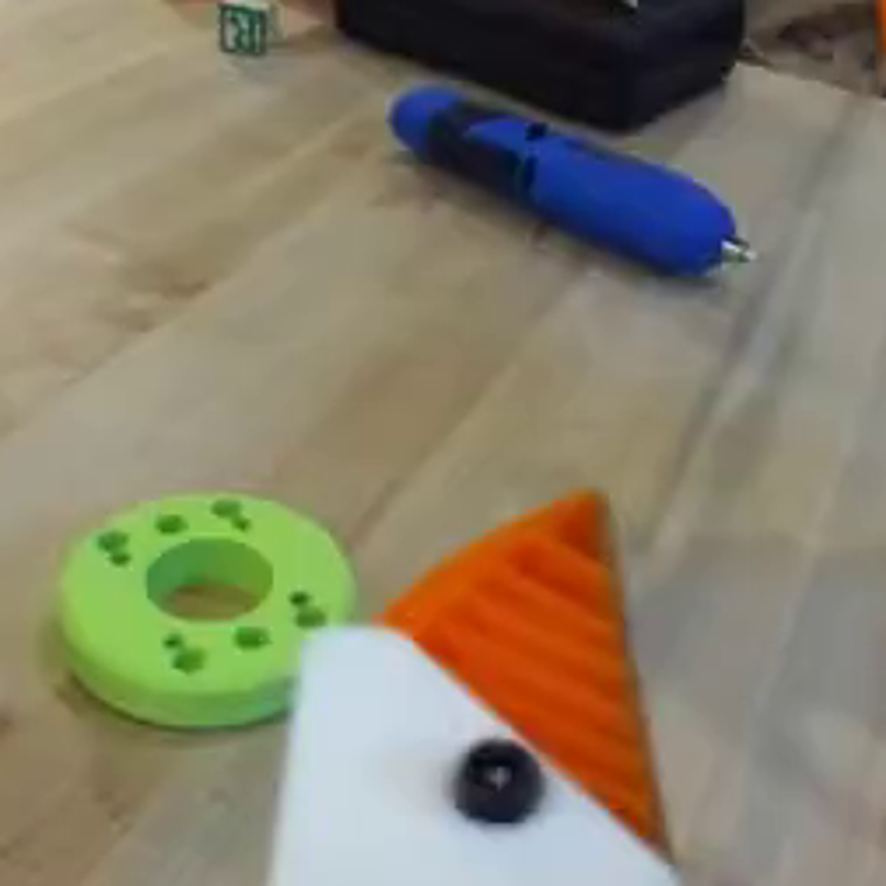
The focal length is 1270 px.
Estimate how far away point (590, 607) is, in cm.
14.0
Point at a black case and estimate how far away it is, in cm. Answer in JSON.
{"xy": [551, 12], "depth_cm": 77.0}
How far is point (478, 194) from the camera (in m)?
0.686
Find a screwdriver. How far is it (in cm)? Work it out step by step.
Location: (562, 173)
Edge pixels: (552, 225), (587, 137)
Size in pixels = sqrt((587 - 552)^2 + (225 - 137)^2) = 95 px
True size ≈ 4.7 cm
Distance from the camera = focal length * true size / size in pixels = 1270 * 4.7 / 95 = 62.8 cm
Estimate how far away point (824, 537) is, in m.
0.478
